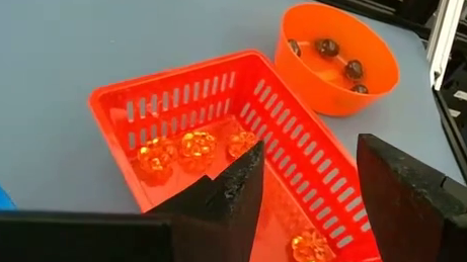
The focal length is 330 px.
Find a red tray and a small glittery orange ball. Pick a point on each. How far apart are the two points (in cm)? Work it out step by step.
Red tray: at (220, 94), depth ≈ 22.9 cm
Small glittery orange ball: at (242, 141), depth ≈ 23.4 cm
Offset across the image ≈ 3.6 cm
Depth offset = 23.4 - 22.9 = 0.5 cm
Total distance = √(offset across the image² + depth offset²) = √(3.6² + 0.5²) = 3.6 cm
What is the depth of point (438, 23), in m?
0.399
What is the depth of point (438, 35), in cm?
39.6
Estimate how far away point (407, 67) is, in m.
0.396
